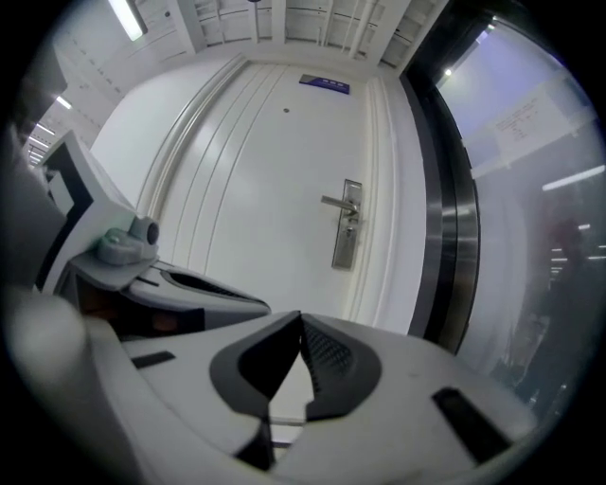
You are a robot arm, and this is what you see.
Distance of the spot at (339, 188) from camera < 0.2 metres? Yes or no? No.
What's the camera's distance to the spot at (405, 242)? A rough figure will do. About 46 centimetres.
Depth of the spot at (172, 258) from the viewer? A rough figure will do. About 42 centimetres.
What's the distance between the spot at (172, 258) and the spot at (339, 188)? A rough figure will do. About 66 centimetres.
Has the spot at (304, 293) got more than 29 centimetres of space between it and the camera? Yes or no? Yes.
